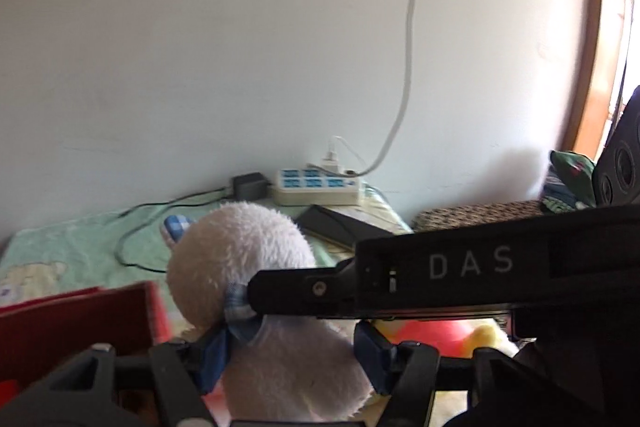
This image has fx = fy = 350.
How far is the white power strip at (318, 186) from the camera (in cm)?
63.8
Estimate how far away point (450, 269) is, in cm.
7.4
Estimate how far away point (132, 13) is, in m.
0.433
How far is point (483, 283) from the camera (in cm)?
6.9
